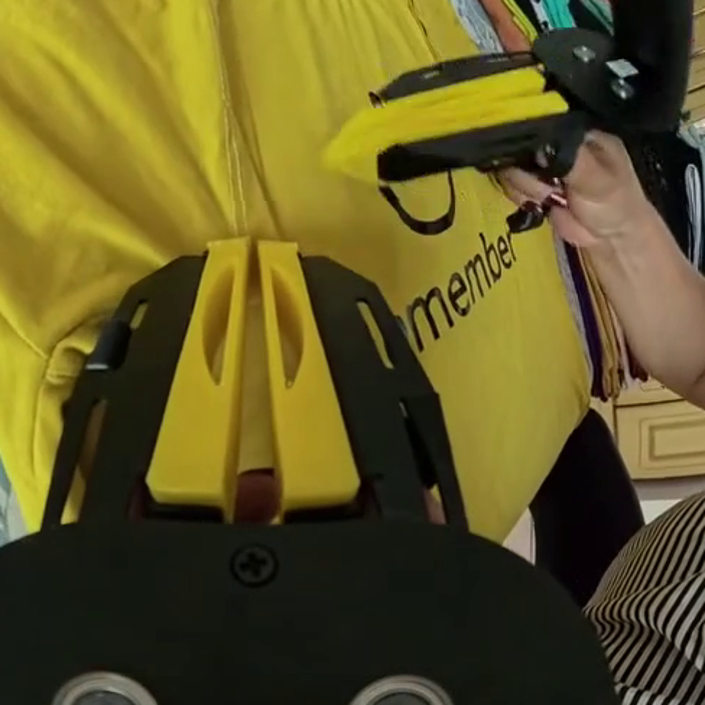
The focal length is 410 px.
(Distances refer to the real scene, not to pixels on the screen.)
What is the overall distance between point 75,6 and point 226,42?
10.3 centimetres

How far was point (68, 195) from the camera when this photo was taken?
13.8cm

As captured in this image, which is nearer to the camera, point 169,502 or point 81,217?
point 169,502

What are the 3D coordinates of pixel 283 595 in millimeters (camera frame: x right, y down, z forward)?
(-7, 34, 52)

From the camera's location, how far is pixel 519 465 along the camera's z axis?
473 millimetres

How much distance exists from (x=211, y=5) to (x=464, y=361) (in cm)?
35.6

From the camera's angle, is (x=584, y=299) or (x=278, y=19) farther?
(x=584, y=299)

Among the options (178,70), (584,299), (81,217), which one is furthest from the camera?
(584,299)

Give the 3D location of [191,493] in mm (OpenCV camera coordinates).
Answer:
(-26, 25, 64)

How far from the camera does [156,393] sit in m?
0.075

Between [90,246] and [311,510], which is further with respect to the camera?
[90,246]

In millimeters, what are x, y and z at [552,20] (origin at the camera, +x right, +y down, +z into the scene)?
(449, -608, 597)

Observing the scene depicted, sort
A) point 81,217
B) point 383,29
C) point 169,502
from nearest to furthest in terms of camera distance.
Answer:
1. point 169,502
2. point 81,217
3. point 383,29

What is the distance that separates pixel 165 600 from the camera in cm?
4.7

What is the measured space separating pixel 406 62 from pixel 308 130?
8.16 inches

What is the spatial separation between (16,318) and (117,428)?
0.335ft

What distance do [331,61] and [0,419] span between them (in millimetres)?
336

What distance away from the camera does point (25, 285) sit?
12.4cm

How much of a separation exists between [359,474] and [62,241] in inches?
5.98

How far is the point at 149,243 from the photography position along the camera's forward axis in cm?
16.6

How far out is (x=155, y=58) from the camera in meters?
0.168

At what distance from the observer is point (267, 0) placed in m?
0.232

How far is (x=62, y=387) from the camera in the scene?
12.6 cm
